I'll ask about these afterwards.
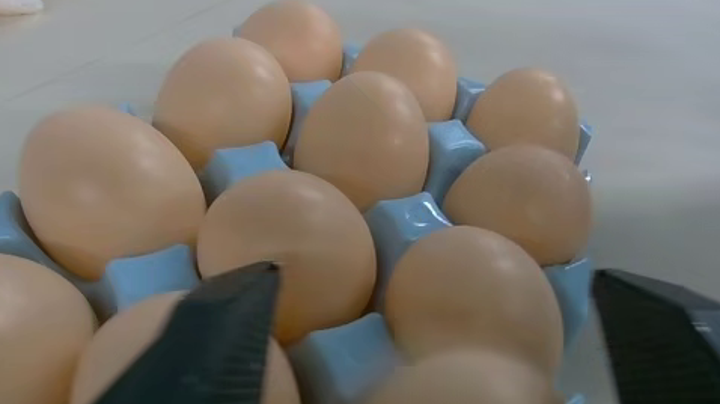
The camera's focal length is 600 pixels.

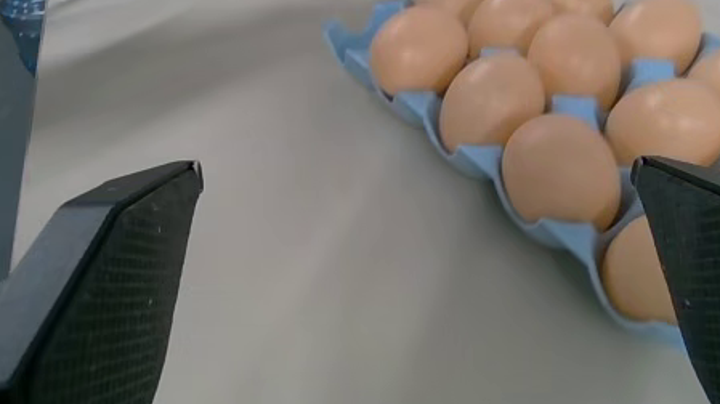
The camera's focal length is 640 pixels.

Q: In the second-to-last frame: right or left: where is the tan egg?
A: Left.
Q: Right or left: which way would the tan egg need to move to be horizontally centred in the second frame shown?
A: Left.
